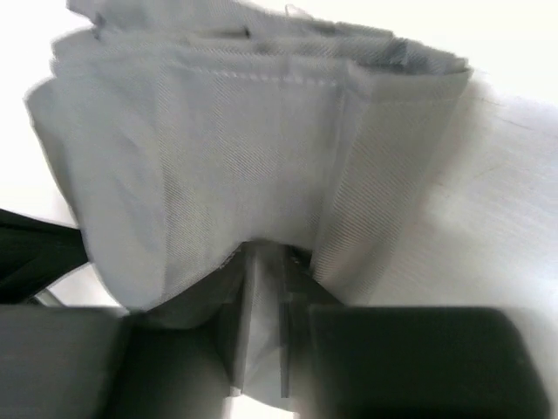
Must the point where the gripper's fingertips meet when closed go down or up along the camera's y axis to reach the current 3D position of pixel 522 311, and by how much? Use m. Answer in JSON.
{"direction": "down", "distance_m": 0.024}

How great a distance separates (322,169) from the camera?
0.128 meters

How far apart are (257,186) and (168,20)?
0.105 meters

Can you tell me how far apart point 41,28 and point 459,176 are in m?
0.306

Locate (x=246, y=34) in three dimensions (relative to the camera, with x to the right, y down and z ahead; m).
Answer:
(-0.015, -0.083, 0.156)

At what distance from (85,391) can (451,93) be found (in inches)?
4.79

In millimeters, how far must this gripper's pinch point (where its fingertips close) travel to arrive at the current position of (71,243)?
211

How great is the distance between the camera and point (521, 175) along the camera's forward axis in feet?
0.409

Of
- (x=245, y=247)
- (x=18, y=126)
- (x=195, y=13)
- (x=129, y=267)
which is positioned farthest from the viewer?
(x=18, y=126)

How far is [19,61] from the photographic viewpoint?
29.1 cm

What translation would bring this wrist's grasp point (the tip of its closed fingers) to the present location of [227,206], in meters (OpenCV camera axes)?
(-0.018, -0.020, 0.011)

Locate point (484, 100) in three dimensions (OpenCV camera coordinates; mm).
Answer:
(74, -41, 123)

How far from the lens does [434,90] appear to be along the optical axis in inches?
4.14

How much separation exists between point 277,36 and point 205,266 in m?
0.120

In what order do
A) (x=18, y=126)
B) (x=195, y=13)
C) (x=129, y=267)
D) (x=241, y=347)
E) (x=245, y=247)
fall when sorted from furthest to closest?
(x=18, y=126) → (x=129, y=267) → (x=195, y=13) → (x=245, y=247) → (x=241, y=347)

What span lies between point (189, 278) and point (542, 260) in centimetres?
16.9

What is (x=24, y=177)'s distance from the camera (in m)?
0.372

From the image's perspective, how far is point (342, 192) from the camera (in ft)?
0.395

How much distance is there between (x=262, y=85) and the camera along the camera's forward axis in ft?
0.412

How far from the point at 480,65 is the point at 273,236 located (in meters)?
0.103

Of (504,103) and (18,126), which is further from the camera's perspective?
(18,126)

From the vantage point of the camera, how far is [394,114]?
104mm

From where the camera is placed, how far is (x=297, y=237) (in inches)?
5.82

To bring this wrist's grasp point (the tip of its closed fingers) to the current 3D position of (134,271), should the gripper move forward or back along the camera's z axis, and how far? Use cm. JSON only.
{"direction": "forward", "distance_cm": 7.4}

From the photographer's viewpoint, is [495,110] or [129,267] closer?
[495,110]

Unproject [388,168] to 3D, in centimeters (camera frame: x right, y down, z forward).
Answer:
(3.8, -1.6, 11.8)

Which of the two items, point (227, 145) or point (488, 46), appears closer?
point (488, 46)
